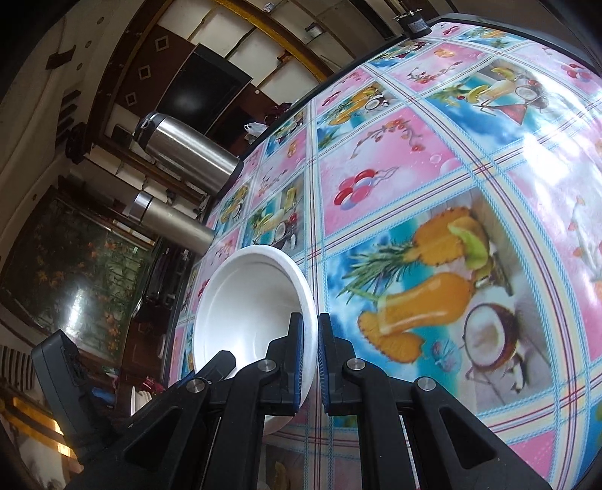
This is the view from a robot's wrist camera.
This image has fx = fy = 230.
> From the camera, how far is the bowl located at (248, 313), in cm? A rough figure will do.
Depth: 19 cm.
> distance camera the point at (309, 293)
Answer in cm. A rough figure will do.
Somewhere near 12 cm.
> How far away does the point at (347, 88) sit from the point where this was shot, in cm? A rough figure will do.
33 cm or so.
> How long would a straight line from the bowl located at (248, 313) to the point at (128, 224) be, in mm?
It's about 3723 mm.
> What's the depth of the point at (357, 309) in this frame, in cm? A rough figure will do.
About 14 cm.
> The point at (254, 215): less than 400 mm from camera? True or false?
true
